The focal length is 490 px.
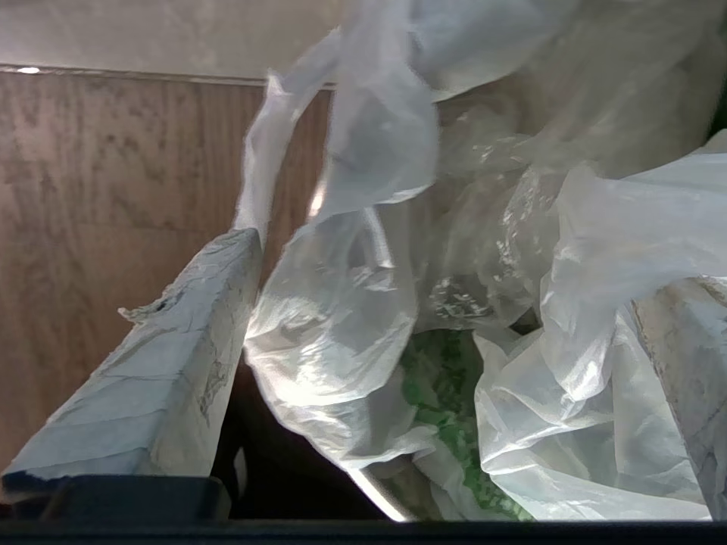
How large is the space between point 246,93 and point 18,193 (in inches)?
9.44

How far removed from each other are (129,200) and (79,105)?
8.6 cm

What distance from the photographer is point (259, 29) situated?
384mm

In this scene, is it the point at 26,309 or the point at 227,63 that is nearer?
the point at 227,63

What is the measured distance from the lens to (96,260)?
0.476 metres

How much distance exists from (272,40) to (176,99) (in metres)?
0.095

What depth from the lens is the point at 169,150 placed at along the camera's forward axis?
0.428 meters

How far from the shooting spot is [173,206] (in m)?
0.445

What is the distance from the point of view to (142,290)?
1.573 ft

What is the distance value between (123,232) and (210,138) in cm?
12.5

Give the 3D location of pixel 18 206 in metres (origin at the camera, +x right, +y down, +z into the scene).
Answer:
(-0.315, -0.061, 0.471)

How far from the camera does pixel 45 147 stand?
0.447 metres

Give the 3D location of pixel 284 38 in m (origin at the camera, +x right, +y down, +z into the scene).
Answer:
(-0.060, -0.180, 0.383)

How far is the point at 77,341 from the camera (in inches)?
20.24

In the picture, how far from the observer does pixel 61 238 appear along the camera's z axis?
0.475 meters

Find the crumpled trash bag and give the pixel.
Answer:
[581, 302]
